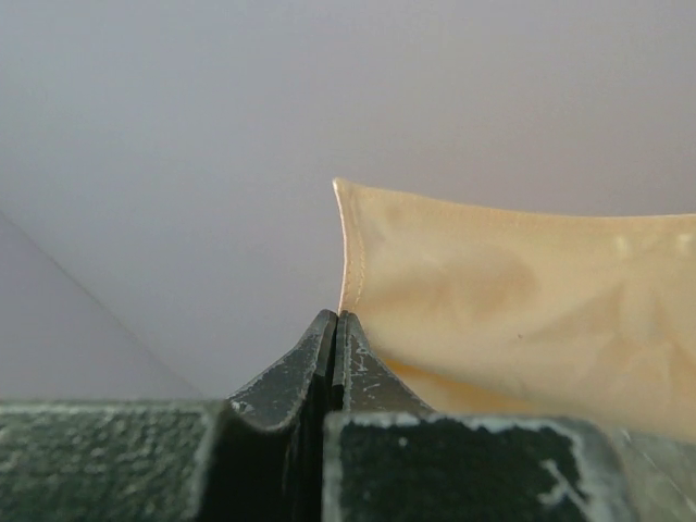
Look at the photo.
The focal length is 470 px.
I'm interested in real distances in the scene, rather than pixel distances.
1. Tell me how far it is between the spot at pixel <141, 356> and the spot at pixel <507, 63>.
0.464 m
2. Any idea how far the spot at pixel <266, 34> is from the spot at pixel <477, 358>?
0.267 m
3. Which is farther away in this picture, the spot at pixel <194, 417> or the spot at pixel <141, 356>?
The spot at pixel <141, 356>
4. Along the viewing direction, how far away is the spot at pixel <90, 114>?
0.362 m
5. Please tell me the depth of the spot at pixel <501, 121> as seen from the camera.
0.370 m
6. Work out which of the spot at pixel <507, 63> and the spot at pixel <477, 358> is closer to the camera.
The spot at pixel <477, 358>
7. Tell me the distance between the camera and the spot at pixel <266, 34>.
0.331 m
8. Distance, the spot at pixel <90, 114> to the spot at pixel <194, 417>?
0.397 m
